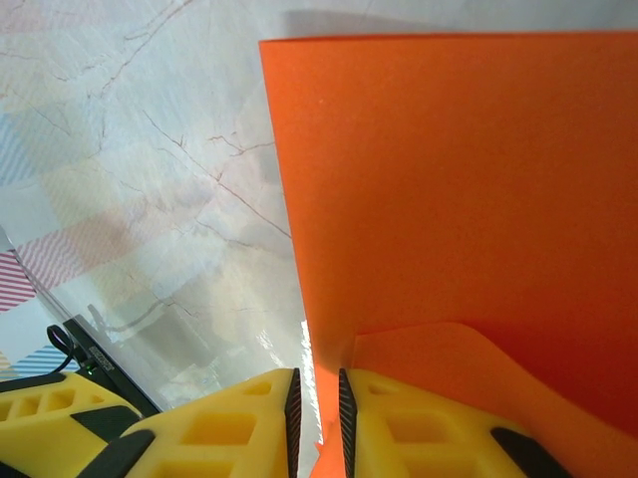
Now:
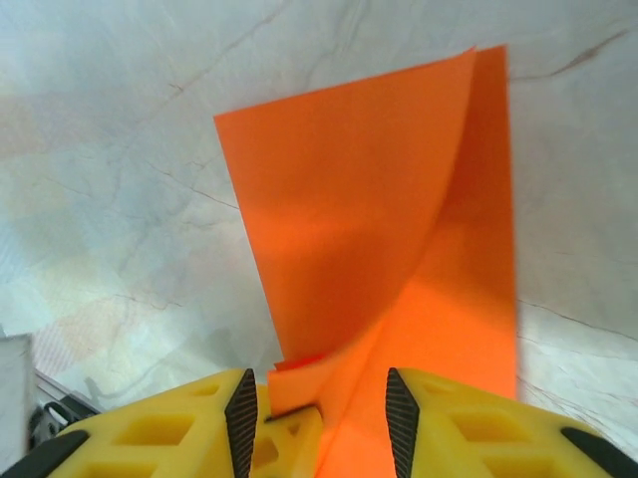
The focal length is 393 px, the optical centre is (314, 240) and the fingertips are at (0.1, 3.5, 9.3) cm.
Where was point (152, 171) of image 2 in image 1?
[151, 130]
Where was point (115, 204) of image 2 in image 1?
[101, 158]
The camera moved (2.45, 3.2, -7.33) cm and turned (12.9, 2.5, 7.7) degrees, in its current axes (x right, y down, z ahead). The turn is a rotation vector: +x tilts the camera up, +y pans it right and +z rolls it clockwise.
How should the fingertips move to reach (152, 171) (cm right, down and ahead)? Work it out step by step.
Same point in image 1: (151, 130)
Lens distortion: small
Corrected for the turn = (151, 130) rotated by (-12.9, -2.5, -7.7) degrees = (129, 243)
Disparity in y = 243 - 171 = 72 px
Pixels from centre = 243 - 240 = 3 px
Depth = (focal length * move down - pixels from centre * move ahead) / disparity = (393 * 3.2 - 3 * (-7.33)) / 72 = (1257.6 - (-21.99)) / 72 = 1279.59 / 72 = 17.8 cm
Right of the camera = (x - centre x) * depth / focal length = (152 - 314) * 17.8 / 393 = -7.3 cm
Down from the camera = (y - centre y) * depth / focal length = (171 - 240) * 17.8 / 393 = -3.1 cm
Offset = (right, down, depth) - fingertips = (-7.3, -3.1, 17.8) - (0.1, 3.5, 9.3) = (-7.4, -6.6, 8.5) cm
If I closed now, would that point be between the fingertips? no
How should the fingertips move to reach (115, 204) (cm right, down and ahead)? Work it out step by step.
Same point in image 1: (101, 158)
Lens distortion: small
Corrected for the turn = (101, 158) rotated by (-12.9, -2.5, -7.7) degrees = (78, 277)
Disparity in y = 277 - 204 = 73 px
Pixels from centre = 277 - 240 = 37 px
Depth = (focal length * move down - pixels from centre * move ahead) / disparity = (393 * 3.2 - 37 * (-7.33)) / 73 = (1257.6 - (-271.21)) / 73 = 1528.81 / 73 = 20.9 cm
Right of the camera = (x - centre x) * depth / focal length = (115 - 314) * 20.9 / 393 = -10.6 cm
Down from the camera = (y - centre y) * depth / focal length = (204 - 240) * 20.9 / 393 = -1.9 cm
Offset = (right, down, depth) - fingertips = (-10.6, -1.9, 20.9) - (0.1, 3.5, 9.3) = (-10.7, -5.4, 11.6) cm
If I closed now, would that point be between the fingertips? no
